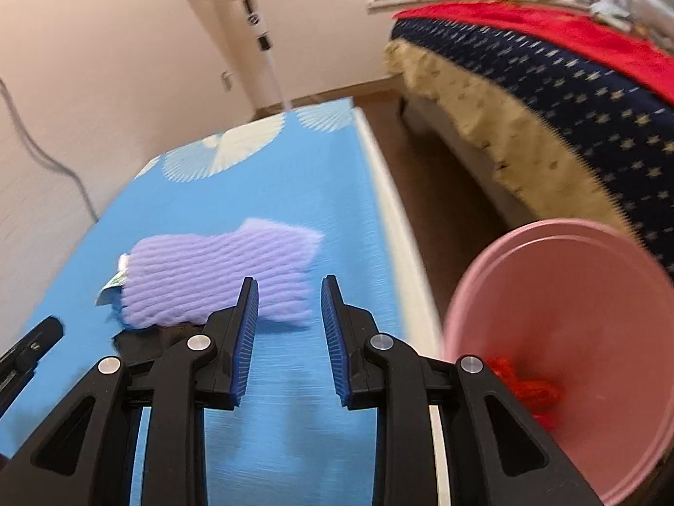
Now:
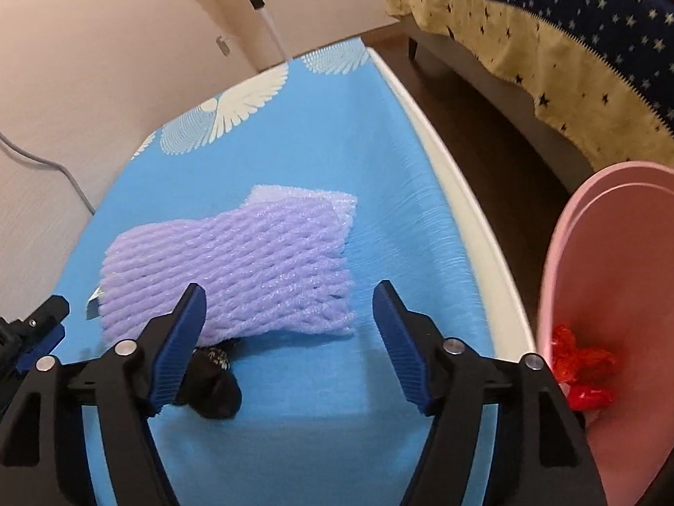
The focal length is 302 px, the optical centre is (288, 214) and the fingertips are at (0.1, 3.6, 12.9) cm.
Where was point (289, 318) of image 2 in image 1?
[265, 309]
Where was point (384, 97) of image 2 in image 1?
[355, 157]
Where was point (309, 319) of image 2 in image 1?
[279, 311]
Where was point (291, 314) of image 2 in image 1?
[267, 306]
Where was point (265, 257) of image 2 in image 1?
[252, 267]
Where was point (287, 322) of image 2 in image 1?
[263, 311]
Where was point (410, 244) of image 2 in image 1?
[357, 267]
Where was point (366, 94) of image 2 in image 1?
[343, 152]
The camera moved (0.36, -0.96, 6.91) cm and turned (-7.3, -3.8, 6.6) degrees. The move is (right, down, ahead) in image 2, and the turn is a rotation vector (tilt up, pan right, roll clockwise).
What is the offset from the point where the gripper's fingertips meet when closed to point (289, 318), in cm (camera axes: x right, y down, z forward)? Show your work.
Same point in image 1: (265, 309)
Lens distortion: small
With the camera's turn undone = (265, 309) rotated by (7.3, 3.8, -6.6) degrees = (294, 269)
Shift in y = 269 - 318 = -49 px
Pixels from centre = 269 - 214 = 55 px
Depth = (focal length * move down - pixels from centre * move ahead) / shift = (302 * (-0.96) - 55 * 6.91) / (-49) = (-289.92 - 380.05) / (-49) = -669.97 / (-49) = 13.7 cm
Right of the camera ≈ 0.0 cm
Down from the camera ≈ 4.9 cm
From the fingertips = (right, down, depth) - fingertips = (0.0, 4.9, 13.7) - (0.1, 3.6, 12.9) = (-0.1, 1.3, 0.8) cm
Between the fingers? maybe
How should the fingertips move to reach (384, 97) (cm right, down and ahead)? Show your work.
Same point in image 1: (355, 157)
Lens distortion: too large to triangulate
Estimated depth ≈ 25.0 cm
Right of the camera ≈ 8.7 cm
Down from the camera ≈ -10.6 cm
From the fingertips = (right, down, depth) - fingertips = (8.7, -10.6, 25.0) - (0.1, 3.6, 12.9) = (8.6, -14.2, 12.1) cm
Between the fingers? no
